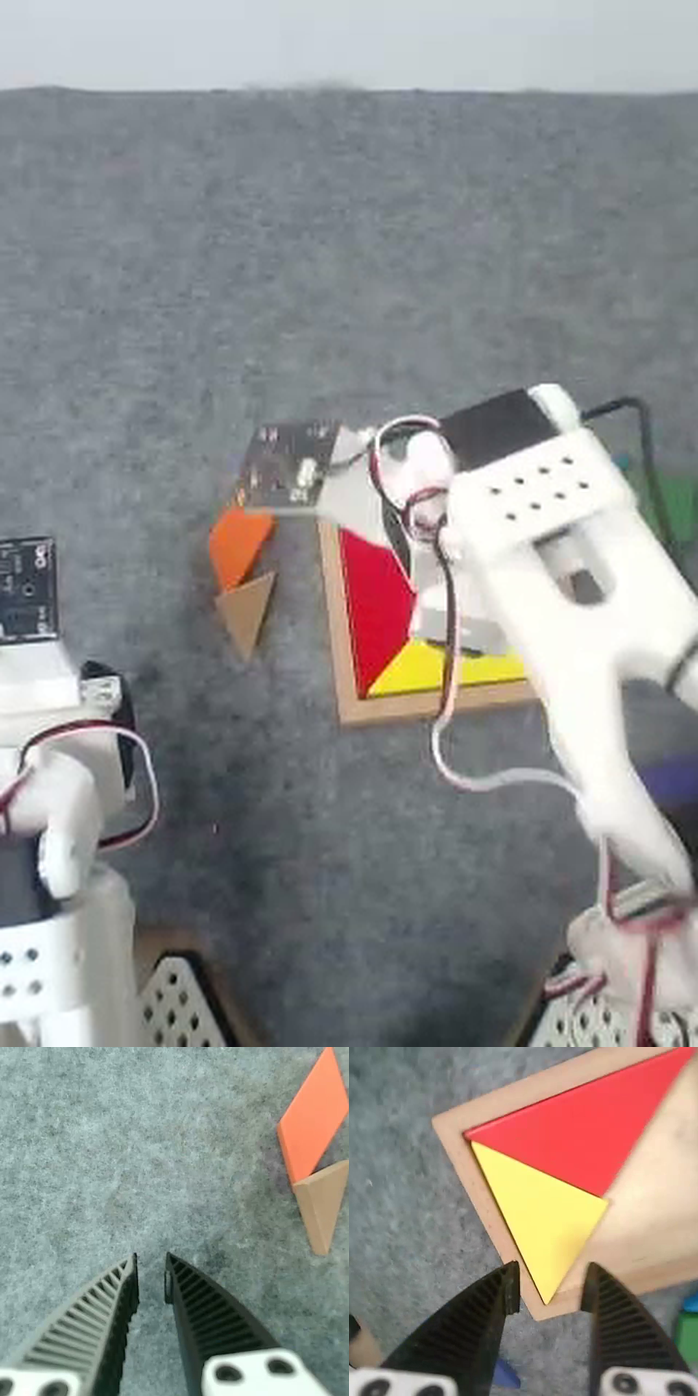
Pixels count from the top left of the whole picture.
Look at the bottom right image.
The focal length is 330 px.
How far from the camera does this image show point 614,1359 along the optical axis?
81 millimetres

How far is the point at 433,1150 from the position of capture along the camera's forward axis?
159 mm

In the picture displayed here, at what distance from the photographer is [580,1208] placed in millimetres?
158

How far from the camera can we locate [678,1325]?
19.7 centimetres

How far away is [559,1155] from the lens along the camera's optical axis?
14.6 cm

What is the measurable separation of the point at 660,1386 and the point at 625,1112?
10.5cm

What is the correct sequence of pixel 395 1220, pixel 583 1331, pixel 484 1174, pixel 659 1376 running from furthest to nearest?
pixel 583 1331, pixel 395 1220, pixel 484 1174, pixel 659 1376

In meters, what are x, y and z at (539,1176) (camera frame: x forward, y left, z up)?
(0.151, -0.007, 0.021)

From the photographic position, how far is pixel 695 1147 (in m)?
0.146

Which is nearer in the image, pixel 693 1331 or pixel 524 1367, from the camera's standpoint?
pixel 693 1331

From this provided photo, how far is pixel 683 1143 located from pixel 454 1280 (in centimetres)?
14.1

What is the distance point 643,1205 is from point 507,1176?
70 mm

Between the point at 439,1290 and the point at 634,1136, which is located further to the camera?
the point at 439,1290

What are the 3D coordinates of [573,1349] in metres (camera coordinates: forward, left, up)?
(0.214, -0.033, -0.084)

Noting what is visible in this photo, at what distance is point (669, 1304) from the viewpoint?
19.4 centimetres

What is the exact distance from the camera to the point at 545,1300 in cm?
18.4
